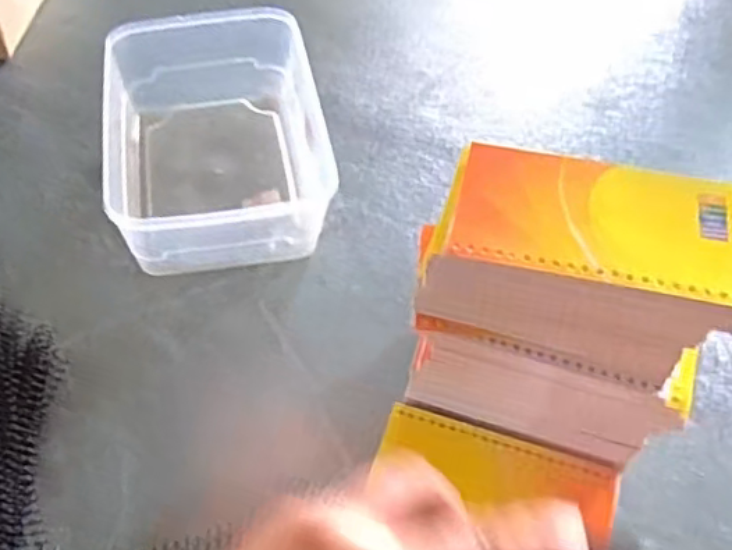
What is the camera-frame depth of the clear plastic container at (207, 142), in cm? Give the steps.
Edge pixels: (220, 11), (220, 270)
Real size across the view ≈ 20.1 cm
Size in pixels = 270 - 11 = 259 px
Focal length ≈ 780 px
Depth = focal length * real size / size in pixels = 780 * 20.1 / 259 = 60.5 cm
